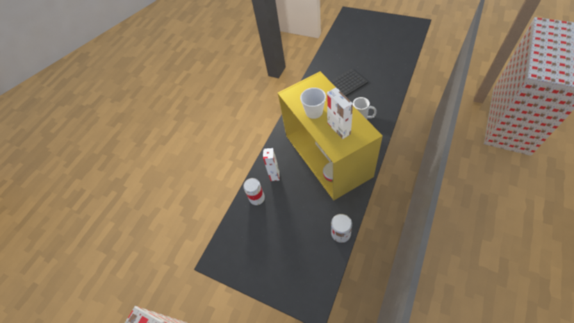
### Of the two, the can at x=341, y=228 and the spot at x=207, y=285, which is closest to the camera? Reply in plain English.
Of the can at x=341, y=228 and the spot at x=207, y=285, the camera is closer to the can at x=341, y=228.

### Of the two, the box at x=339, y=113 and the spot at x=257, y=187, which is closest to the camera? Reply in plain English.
Of the box at x=339, y=113 and the spot at x=257, y=187, the camera is closer to the box at x=339, y=113.

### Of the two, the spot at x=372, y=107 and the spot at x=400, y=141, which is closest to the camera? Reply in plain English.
Of the spot at x=372, y=107 and the spot at x=400, y=141, the camera is closer to the spot at x=372, y=107.

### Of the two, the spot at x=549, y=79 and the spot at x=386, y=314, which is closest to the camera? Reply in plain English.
Of the spot at x=549, y=79 and the spot at x=386, y=314, the camera is closer to the spot at x=386, y=314.

